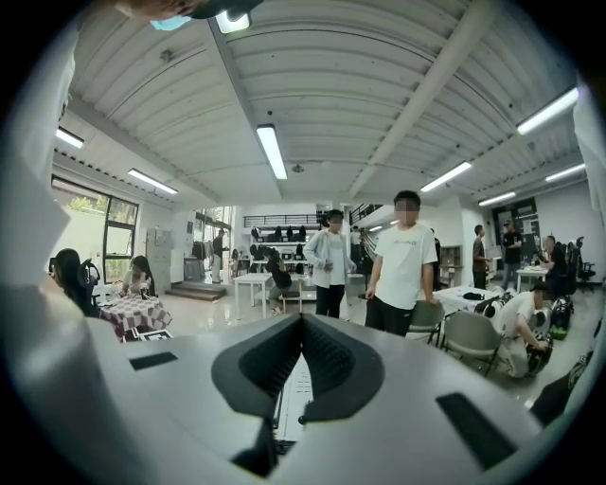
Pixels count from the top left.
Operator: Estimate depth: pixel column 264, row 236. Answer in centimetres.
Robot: 361 centimetres from the camera.
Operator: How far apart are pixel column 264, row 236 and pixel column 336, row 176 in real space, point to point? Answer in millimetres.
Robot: Around 2340 millimetres, point to point.
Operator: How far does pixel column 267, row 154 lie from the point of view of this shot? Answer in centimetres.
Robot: Pixel column 267, row 154 sits about 183 centimetres away.
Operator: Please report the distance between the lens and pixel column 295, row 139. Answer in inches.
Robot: Depth: 80 inches.
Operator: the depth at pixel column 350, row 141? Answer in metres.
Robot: About 2.03 metres from the camera.
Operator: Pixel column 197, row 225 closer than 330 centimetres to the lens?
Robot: No.
